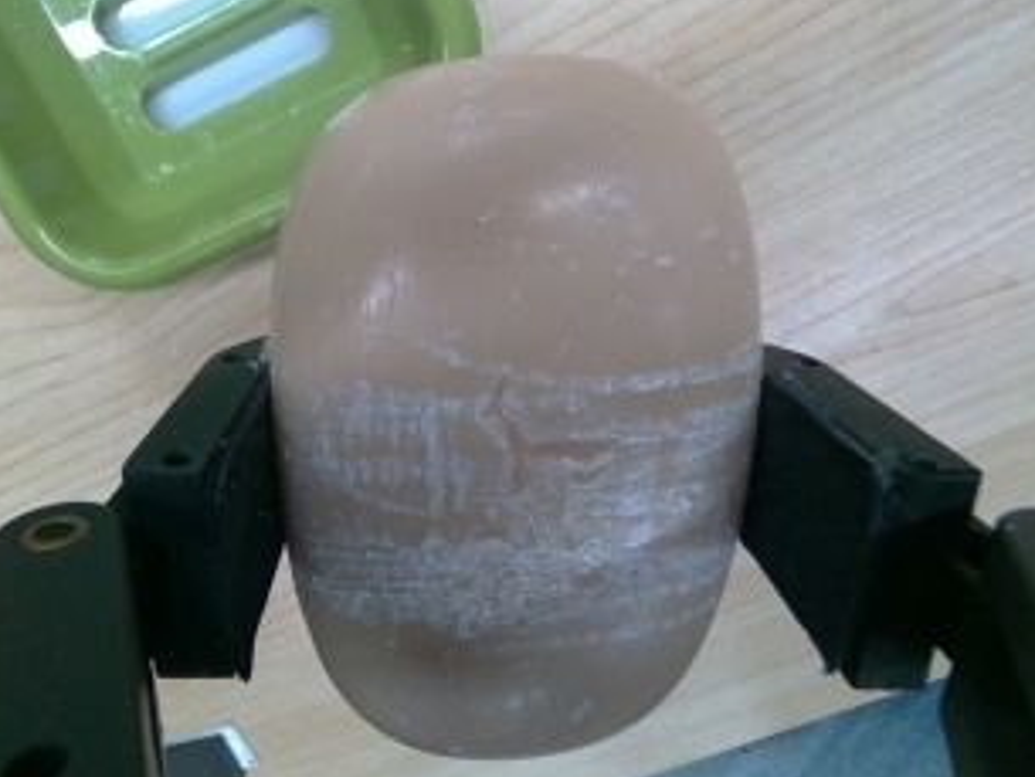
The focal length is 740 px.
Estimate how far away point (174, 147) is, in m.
0.156
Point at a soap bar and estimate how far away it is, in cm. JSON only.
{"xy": [517, 327], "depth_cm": 6.3}
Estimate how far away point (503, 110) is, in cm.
6.3
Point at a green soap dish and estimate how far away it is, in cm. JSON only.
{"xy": [137, 93], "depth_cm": 15.3}
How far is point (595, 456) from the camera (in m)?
0.068
